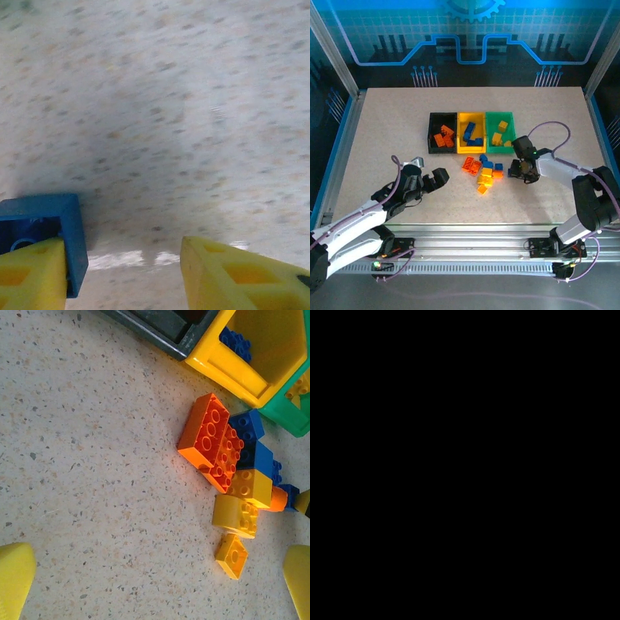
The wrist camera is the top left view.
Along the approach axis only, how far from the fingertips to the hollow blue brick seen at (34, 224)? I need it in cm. 0.7 cm.
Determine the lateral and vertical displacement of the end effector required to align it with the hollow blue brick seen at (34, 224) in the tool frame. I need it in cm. Left by 3.4 cm, up by 0.6 cm.
